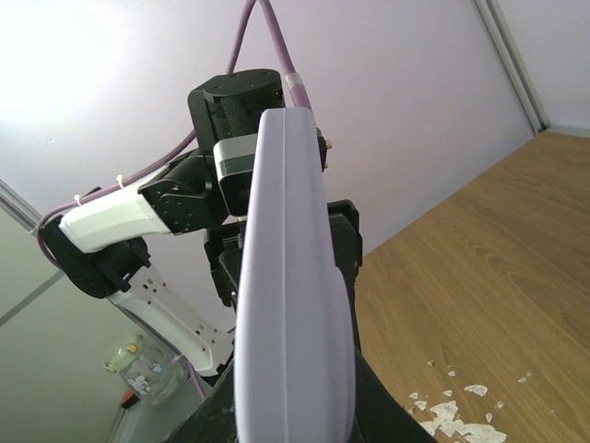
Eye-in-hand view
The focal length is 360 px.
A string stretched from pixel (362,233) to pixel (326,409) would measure thirty-three inches.
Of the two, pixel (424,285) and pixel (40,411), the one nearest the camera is pixel (424,285).
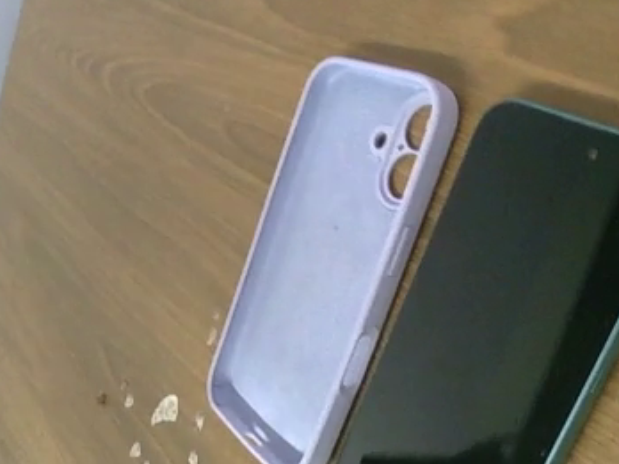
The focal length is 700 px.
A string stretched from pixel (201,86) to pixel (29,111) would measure eleven inches.
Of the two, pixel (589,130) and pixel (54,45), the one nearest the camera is pixel (589,130).
